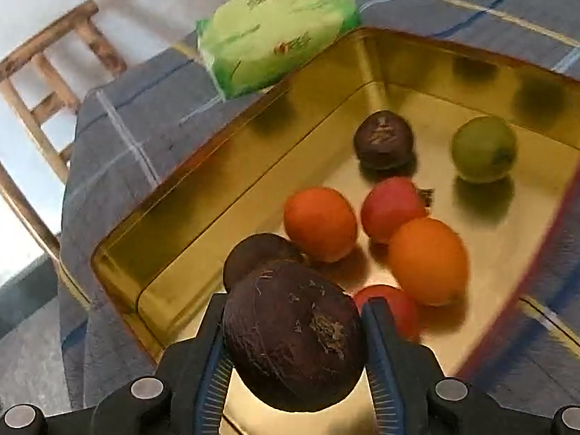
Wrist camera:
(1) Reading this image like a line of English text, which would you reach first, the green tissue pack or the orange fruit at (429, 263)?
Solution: The green tissue pack.
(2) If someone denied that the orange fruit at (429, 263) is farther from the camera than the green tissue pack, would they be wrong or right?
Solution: Right.
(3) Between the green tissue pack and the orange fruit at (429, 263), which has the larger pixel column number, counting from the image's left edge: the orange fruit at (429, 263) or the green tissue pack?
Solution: The orange fruit.
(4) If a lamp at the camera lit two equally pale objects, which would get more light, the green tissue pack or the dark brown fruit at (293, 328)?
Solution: The dark brown fruit.
